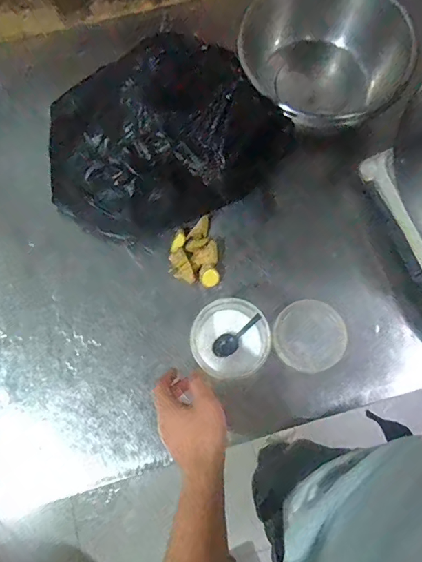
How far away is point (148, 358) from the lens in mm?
653

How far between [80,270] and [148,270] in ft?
0.363

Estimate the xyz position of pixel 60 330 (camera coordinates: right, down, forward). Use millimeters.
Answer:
(-238, 78, 662)

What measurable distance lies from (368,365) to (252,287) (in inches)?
8.41

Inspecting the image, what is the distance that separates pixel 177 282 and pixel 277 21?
1.447ft

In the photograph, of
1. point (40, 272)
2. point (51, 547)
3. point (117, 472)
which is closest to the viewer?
point (117, 472)

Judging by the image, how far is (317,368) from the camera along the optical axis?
64.3 cm

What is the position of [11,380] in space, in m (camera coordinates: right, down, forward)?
(-0.305, 0.152, 0.641)

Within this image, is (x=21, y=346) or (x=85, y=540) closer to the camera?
(x=21, y=346)

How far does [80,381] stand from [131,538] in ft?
3.144

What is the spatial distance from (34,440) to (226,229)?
17.03 inches

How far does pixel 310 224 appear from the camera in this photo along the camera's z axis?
2.271 feet

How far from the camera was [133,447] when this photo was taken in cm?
61.6

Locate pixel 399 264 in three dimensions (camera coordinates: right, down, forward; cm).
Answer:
(30.5, -2.6, 67.9)

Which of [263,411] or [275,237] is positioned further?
[275,237]

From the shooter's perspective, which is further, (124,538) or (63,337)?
(124,538)

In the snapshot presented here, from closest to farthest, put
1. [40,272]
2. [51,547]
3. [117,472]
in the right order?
[117,472]
[40,272]
[51,547]

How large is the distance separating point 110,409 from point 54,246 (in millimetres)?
280

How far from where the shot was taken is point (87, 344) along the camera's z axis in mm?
656

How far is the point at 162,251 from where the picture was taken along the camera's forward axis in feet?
2.240

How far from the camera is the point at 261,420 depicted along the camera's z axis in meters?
0.625

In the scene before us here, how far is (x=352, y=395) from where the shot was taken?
0.634 m

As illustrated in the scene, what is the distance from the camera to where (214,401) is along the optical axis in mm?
501
